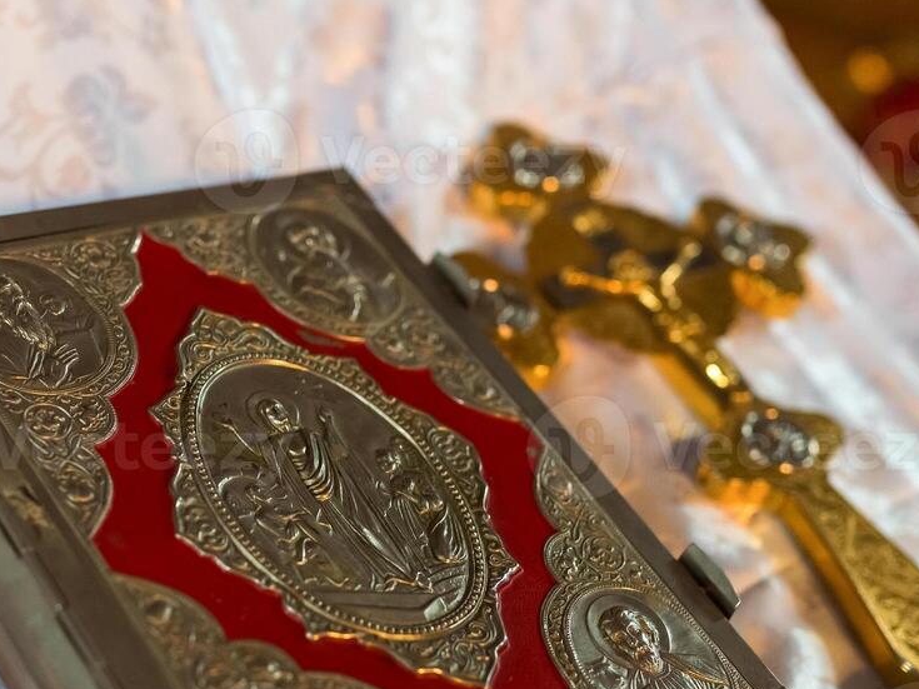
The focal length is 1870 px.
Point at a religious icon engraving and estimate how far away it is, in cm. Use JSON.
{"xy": [336, 497], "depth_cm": 61.4}
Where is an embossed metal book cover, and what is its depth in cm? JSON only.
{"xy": [285, 572], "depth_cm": 58.2}
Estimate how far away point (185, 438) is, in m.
0.60
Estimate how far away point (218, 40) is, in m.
0.79
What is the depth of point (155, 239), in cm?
67.1
